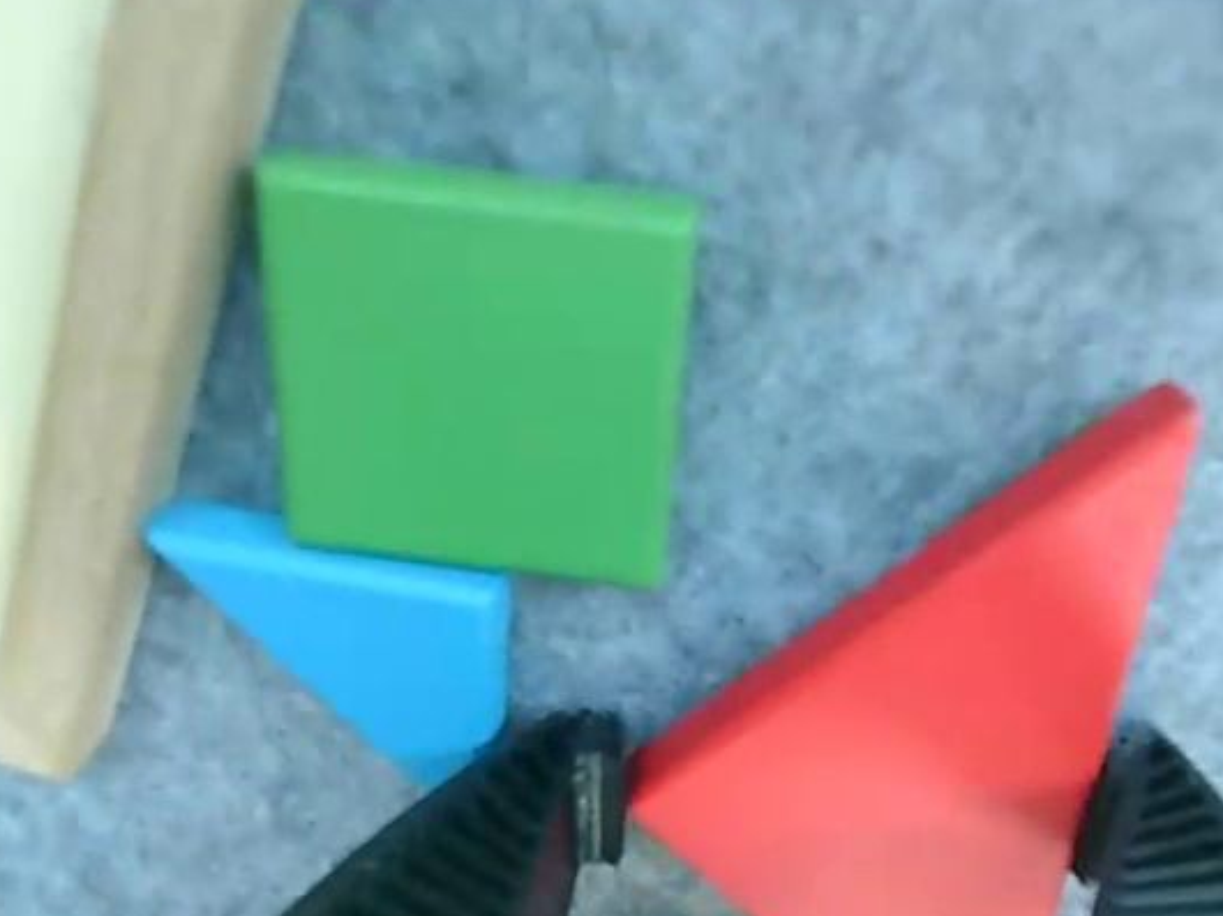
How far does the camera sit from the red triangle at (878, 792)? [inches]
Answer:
4.3
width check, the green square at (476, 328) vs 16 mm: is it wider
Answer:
yes
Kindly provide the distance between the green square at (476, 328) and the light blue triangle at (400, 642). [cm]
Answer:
3.4
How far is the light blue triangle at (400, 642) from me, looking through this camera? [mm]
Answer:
103
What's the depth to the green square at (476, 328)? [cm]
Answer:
8.7
